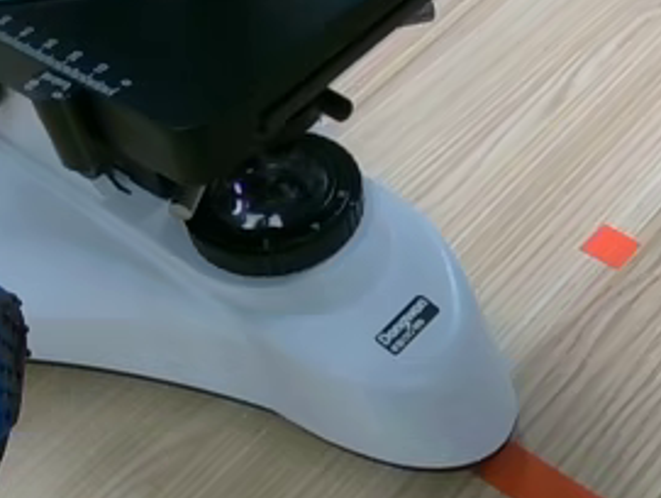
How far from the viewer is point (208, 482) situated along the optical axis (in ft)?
1.186

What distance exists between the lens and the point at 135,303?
351 millimetres

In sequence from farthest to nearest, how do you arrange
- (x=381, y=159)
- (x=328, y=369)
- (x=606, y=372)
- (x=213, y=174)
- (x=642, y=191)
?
1. (x=381, y=159)
2. (x=642, y=191)
3. (x=606, y=372)
4. (x=328, y=369)
5. (x=213, y=174)

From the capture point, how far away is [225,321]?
1.099ft

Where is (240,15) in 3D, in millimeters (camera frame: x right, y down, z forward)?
(-22, -56, 239)

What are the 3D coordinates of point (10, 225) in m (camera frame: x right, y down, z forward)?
(-0.126, -0.009, 0.380)

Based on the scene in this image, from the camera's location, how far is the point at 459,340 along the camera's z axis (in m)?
0.332

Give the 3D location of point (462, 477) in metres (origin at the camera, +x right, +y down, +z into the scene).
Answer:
(0.049, 0.084, 0.349)

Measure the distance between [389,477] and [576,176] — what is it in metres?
0.178

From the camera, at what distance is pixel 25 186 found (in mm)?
384

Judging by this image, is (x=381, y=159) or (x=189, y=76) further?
(x=381, y=159)

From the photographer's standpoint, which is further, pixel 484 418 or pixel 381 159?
pixel 381 159

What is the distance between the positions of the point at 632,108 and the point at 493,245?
4.44 inches

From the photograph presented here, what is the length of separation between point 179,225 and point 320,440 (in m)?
0.099

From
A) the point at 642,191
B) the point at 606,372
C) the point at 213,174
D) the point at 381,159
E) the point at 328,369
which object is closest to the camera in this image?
the point at 213,174

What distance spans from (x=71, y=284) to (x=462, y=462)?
0.159m

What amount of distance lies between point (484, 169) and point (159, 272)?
18.1cm

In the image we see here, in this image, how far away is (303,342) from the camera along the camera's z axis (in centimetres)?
32.5

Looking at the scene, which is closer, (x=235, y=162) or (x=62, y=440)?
(x=235, y=162)

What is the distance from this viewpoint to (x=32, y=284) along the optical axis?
0.369 meters

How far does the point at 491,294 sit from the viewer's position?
407 mm

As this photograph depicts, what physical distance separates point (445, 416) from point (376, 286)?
0.166ft

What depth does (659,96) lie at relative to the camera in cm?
48.0
